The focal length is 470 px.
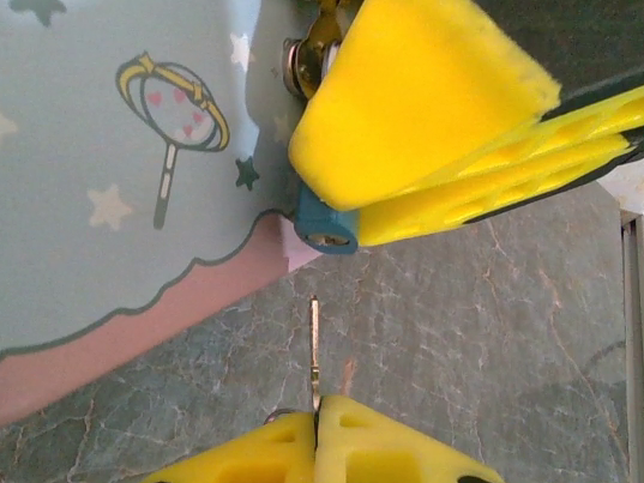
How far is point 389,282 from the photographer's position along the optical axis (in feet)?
0.912

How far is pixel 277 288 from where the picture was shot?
0.755ft

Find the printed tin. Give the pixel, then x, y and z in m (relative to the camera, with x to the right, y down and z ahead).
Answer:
(77, 142), at (-0.032, -0.013, 0.060)

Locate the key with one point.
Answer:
(314,345)

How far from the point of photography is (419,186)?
0.078 m

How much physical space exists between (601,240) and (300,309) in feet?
1.381

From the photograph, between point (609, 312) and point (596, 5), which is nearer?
point (596, 5)

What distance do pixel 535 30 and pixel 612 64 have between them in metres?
0.011

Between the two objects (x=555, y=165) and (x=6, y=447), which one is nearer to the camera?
(x=555, y=165)

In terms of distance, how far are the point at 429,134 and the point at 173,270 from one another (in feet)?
0.146

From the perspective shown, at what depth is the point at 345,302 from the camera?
0.249 m

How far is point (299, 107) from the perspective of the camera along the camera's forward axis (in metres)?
0.097

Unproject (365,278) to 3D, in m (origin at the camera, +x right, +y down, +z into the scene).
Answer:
(0.024, 0.021, 0.268)

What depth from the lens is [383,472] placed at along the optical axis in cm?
7.1

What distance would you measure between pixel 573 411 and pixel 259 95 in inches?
12.27

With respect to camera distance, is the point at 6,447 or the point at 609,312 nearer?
the point at 6,447

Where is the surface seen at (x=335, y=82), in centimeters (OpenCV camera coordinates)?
(0.2, -2.5, 7.4)

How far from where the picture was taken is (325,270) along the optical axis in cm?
25.4

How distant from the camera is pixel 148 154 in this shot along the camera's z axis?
0.068m

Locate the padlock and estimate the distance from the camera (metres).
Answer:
(319,223), 0.083 metres
